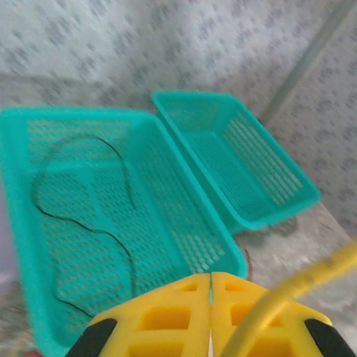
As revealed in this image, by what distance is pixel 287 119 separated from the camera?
36.09 inches

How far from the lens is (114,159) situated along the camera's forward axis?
57.0 centimetres

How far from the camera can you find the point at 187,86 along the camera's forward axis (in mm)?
735

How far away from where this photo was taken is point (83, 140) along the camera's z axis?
518 millimetres

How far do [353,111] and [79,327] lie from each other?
31.09 inches

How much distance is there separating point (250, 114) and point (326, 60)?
308 mm

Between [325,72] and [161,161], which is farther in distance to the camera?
[325,72]

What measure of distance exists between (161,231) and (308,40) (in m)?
0.685

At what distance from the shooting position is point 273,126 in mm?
965

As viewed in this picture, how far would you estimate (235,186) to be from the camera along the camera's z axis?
668mm

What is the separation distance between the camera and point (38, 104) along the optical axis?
1.979 feet

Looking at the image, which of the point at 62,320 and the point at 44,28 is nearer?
the point at 62,320

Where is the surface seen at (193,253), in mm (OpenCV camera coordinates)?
(24, 119, 464)

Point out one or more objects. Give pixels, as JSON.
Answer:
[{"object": "yellow wire", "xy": [350, 253]}]

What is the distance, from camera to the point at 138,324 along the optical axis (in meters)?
0.063

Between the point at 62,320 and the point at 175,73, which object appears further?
the point at 175,73

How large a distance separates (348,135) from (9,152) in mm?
780

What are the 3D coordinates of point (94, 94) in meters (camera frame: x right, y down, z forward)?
(-0.179, -0.179, 0.641)
